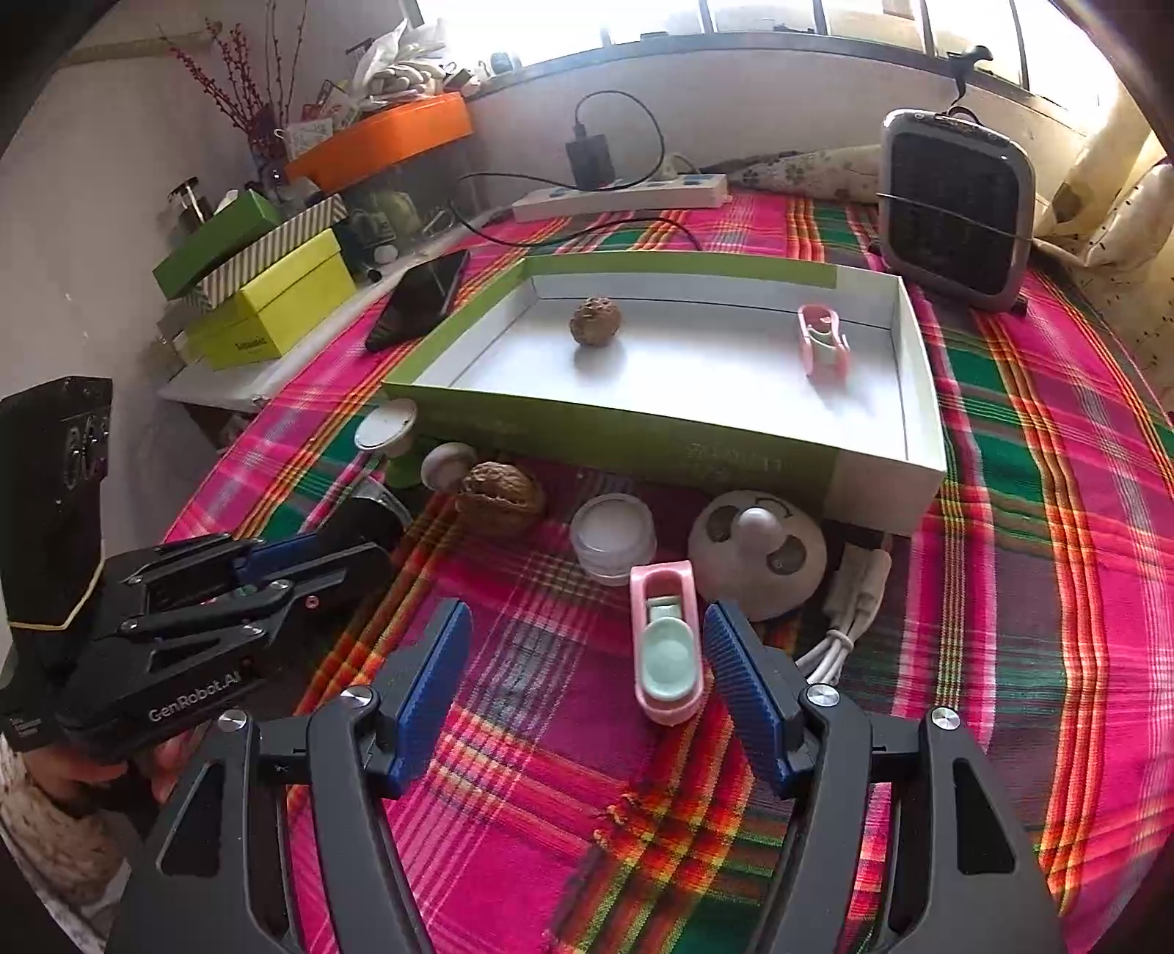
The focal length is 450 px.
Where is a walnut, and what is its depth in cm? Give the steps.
Location: (596, 319)
Opposite edges: (575, 311), (615, 332)
Size in the image = √((615 - 575)² + (332 - 311)²) = 45 px
True size ≈ 2.4 cm
Depth = focal length × true size / size in the image = 450 × 2.4 / 45 = 24.0 cm
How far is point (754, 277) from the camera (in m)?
0.222
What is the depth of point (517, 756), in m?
0.118
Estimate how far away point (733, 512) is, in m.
0.135
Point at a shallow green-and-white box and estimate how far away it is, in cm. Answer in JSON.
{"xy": [703, 395], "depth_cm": 19.8}
